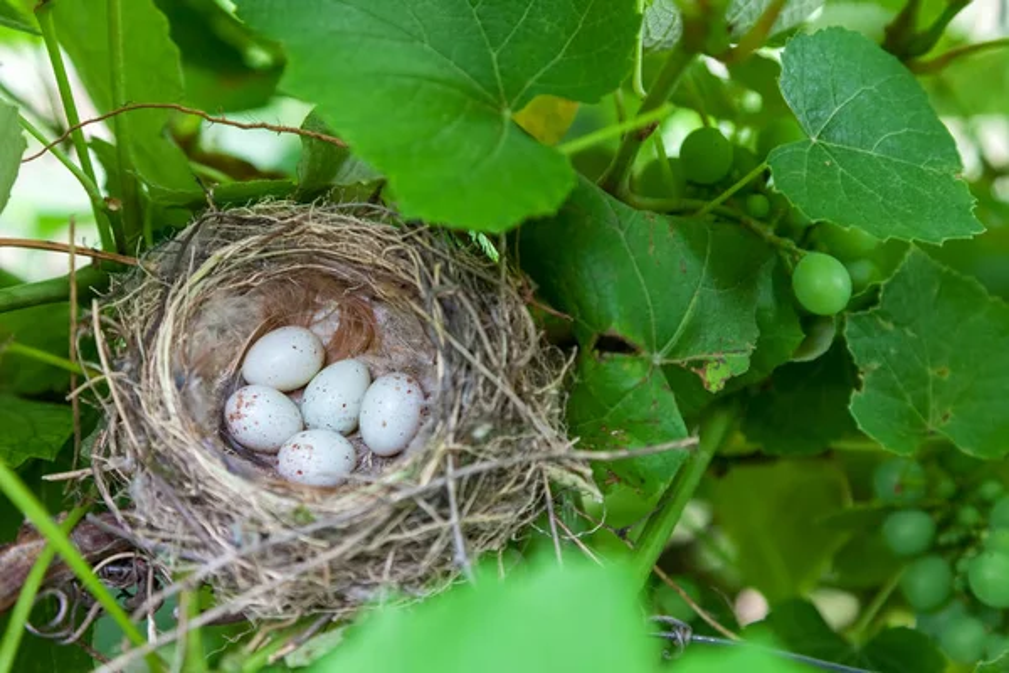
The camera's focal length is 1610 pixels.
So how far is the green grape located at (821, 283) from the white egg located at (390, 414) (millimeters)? about 112 mm
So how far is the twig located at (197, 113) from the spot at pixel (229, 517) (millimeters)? about 83 mm
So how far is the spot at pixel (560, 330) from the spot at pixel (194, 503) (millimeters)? about 85 mm
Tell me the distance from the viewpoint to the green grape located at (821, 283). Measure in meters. about 0.326 m
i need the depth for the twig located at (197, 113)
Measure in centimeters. about 33.0 cm
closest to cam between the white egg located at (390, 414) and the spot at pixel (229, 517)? the spot at pixel (229, 517)
